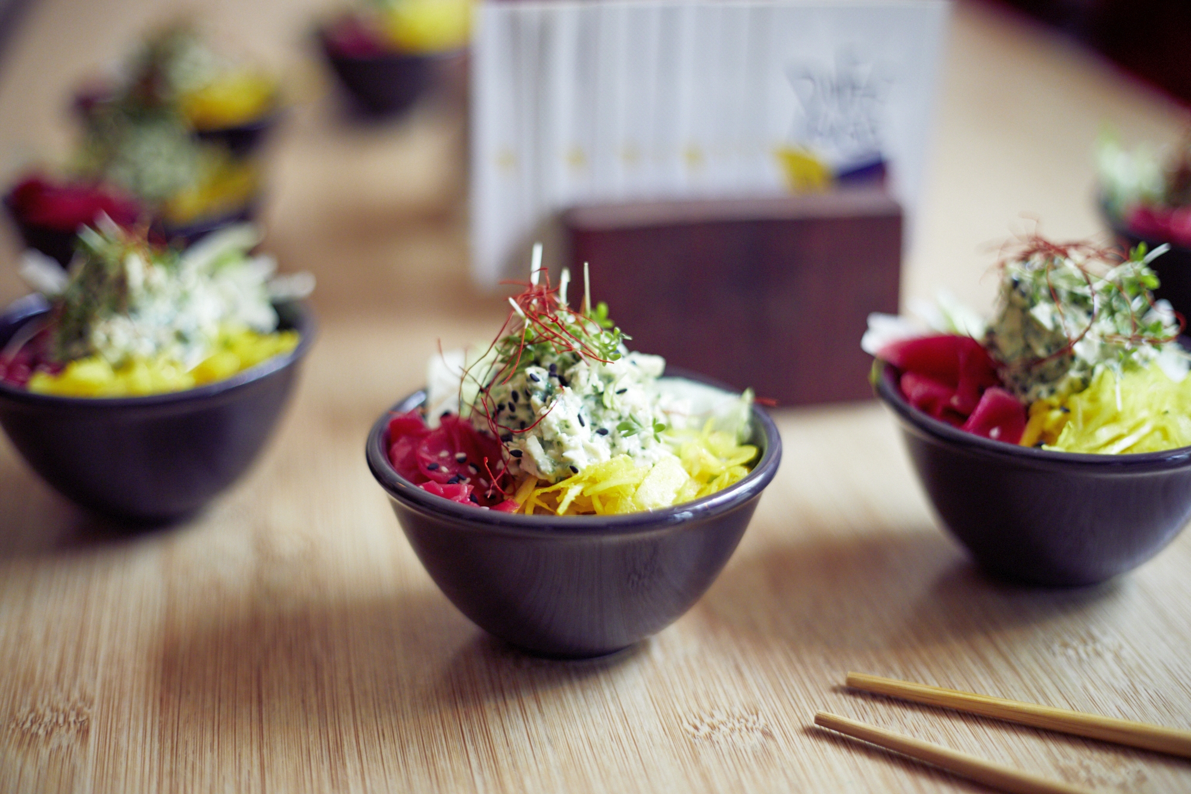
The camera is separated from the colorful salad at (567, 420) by 16.5 inches.
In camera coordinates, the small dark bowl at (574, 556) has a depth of 15.8 inches.
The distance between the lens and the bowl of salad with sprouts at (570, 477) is 16.5 inches.
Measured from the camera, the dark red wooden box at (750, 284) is 23.8 inches away.
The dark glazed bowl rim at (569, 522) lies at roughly 15.5 inches from the camera.
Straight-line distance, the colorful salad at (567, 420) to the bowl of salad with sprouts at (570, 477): 0.6 inches.
